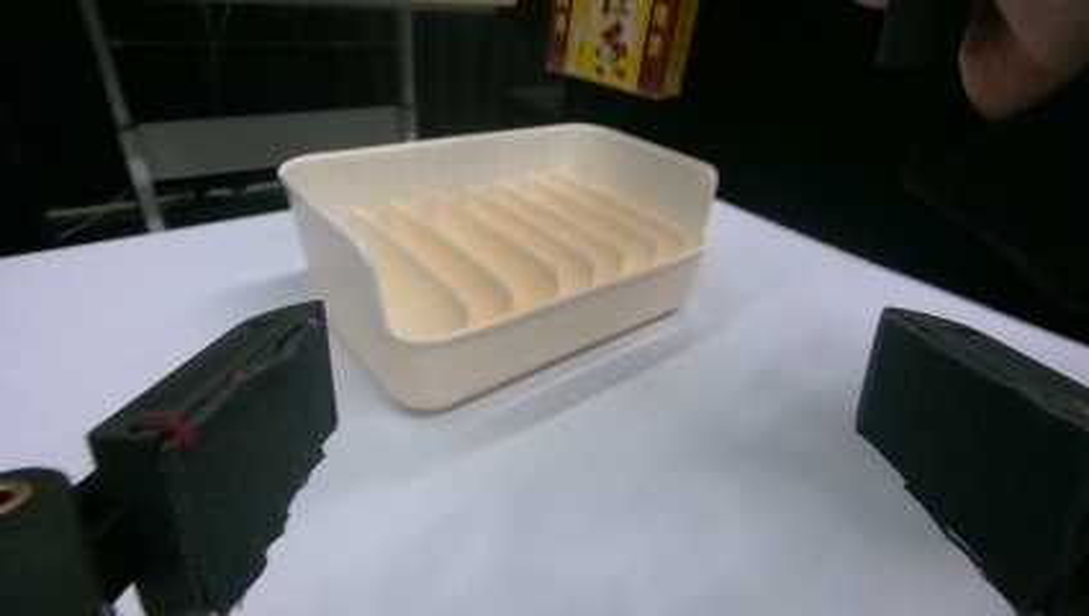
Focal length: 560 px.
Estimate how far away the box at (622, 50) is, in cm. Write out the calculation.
True size ≈ 6.2 cm
Endpoints: (550, 50), (687, 50)
Apparent size = 687 − 550 = 137 px
Distance = focal length × true size ÷ apparent size = 560 × 6.2 ÷ 137 = 25.3 cm
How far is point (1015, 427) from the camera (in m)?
0.064
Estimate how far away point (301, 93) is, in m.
1.842
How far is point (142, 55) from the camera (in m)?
1.516
